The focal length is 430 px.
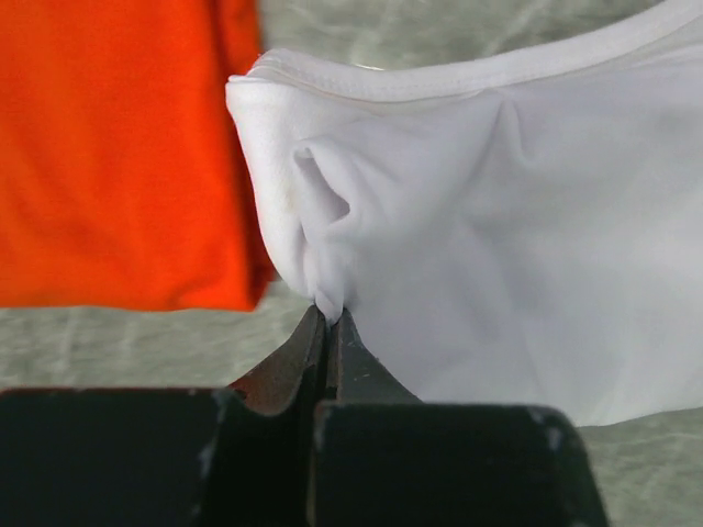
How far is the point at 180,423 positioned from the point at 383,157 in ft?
0.418

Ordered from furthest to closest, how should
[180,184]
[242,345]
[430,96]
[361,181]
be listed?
[242,345] → [180,184] → [430,96] → [361,181]

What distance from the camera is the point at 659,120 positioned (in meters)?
0.178

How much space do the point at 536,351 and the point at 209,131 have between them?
189 mm

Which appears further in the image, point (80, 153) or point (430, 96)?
point (80, 153)

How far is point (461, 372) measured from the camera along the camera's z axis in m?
0.194

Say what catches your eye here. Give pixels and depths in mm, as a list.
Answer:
- folded orange t-shirt (110, 154): 207 mm

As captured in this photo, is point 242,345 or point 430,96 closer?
point 430,96

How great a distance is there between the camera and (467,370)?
195 millimetres

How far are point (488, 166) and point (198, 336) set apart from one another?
194mm

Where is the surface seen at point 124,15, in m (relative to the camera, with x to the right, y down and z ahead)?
(-0.100, -0.111, 0.188)

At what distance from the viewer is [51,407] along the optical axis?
0.109ft

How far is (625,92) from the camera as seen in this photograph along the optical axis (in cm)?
17.7

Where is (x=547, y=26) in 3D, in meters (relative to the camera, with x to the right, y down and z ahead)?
(0.088, -0.107, 0.189)

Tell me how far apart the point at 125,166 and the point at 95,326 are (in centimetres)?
12.1

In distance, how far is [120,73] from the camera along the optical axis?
0.641 feet

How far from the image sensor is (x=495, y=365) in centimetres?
20.2

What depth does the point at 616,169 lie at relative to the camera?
187mm
